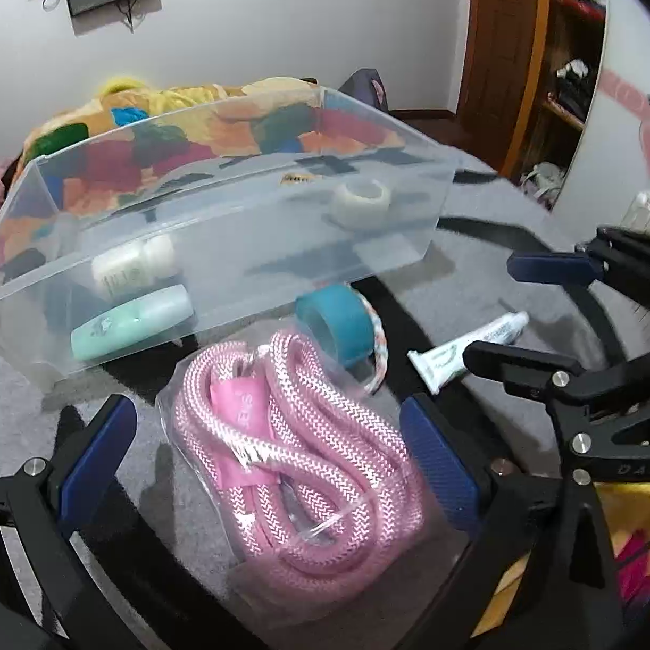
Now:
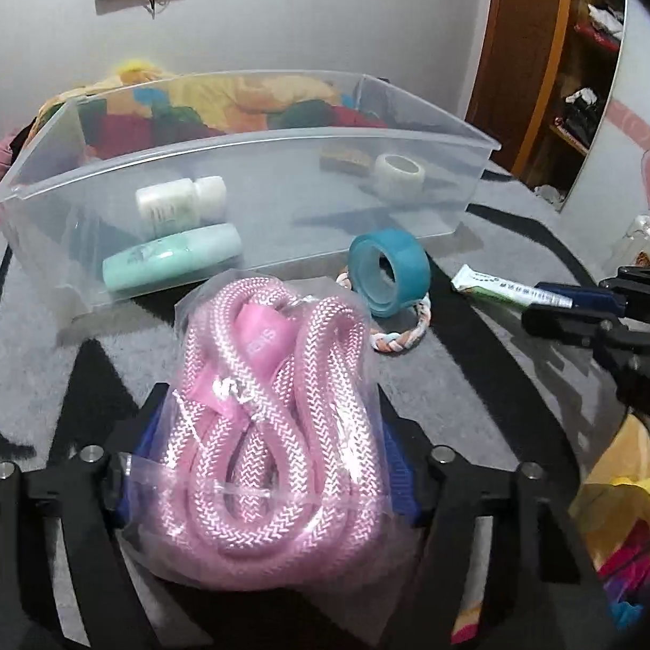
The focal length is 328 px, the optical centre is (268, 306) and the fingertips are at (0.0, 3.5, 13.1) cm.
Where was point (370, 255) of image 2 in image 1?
[311, 315]
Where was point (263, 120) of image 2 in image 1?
[245, 128]
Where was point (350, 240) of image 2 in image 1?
[297, 293]
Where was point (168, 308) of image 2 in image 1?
[131, 373]
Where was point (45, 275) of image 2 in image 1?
[21, 355]
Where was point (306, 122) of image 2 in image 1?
[281, 135]
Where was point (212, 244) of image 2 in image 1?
[163, 311]
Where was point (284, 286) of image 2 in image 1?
[236, 347]
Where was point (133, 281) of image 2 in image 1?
[98, 351]
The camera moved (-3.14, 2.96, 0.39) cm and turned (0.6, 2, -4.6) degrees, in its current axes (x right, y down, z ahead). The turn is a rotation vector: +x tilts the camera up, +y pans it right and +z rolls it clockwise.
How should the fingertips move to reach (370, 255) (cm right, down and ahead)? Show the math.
In image 1: (311, 315)
Lens distortion: small
Without the rotation = (311, 315) rotated by (-0.6, -2, 4.6) degrees = (298, 321)
Parallax in x = 298 - 370 = -72 px
Pixels from centre = 298 - 268 = 30 px
Depth = (focal length × move right - pixels from centre × move ahead) / parallax = (328 × (-3.14) - 30 × 0.39) / (-72) = (-1029.92 - 11.7) / (-72) = -1041.62 / (-72) = 14.5 cm
Right of the camera ≈ 4.7 cm
Down from the camera ≈ -2.3 cm
From the fingertips = (right, down, depth) - fingertips = (4.7, -2.3, 14.5) - (0.0, 3.5, 13.1) = (4.7, -5.8, 1.4) cm
Would closing now pinch that exact spot? no
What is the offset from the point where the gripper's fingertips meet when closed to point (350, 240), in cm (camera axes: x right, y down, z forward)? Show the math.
In image 1: (297, 293)
Lens distortion: small
Without the rotation = (297, 293) rotated by (-0.6, -2, 4.6) degrees = (286, 298)
Parallax in x = 286 - 350 = -64 px
Pixels from centre = 286 - 268 = 18 px
Depth = (focal length × move right - pixels from centre × move ahead) / parallax = (328 × (-3.14) - 18 × 0.39) / (-64) = (-1029.92 - 7.02) / (-64) = -1036.94 / (-64) = 16.2 cm
Right of the camera ≈ 4.2 cm
Down from the camera ≈ -3.4 cm
From the fingertips = (right, down, depth) - fingertips = (4.2, -3.4, 16.2) - (0.0, 3.5, 13.1) = (4.2, -6.9, 3.1) cm
Would closing now pinch that exact spot? no
